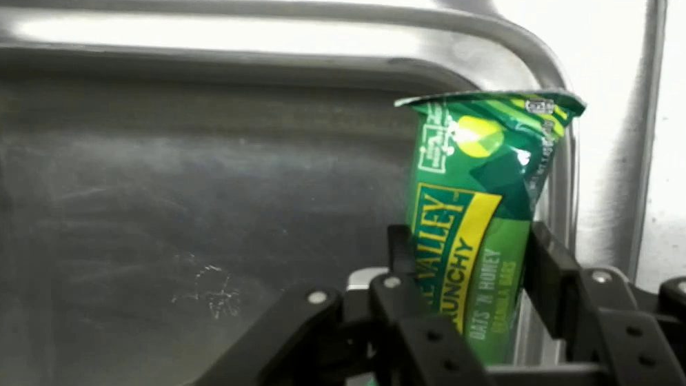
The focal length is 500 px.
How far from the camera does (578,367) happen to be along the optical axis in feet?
0.304

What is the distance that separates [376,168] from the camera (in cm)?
34.2

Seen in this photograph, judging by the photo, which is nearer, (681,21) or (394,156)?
(681,21)

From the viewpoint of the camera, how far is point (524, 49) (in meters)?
0.201

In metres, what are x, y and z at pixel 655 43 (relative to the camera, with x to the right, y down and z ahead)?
(0.124, -0.059, 0.193)

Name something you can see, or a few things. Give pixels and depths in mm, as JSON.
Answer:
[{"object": "green granola bar", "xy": [477, 222], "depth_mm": 148}]

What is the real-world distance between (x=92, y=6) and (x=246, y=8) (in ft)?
0.217

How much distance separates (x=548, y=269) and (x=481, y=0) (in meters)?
0.114

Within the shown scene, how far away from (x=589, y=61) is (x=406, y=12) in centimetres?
7.6

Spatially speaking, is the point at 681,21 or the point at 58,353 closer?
the point at 681,21

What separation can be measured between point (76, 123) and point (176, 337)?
169 mm

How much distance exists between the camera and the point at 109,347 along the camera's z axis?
39.4cm

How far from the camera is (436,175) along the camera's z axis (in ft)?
0.496

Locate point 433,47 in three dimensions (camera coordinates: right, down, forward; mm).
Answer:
(38, -61, 209)

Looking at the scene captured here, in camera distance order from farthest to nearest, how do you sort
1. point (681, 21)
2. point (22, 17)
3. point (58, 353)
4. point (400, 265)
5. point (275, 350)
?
point (58, 353) → point (22, 17) → point (681, 21) → point (400, 265) → point (275, 350)

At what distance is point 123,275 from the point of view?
382mm

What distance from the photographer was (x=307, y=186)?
1.154 feet

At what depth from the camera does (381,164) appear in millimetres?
341
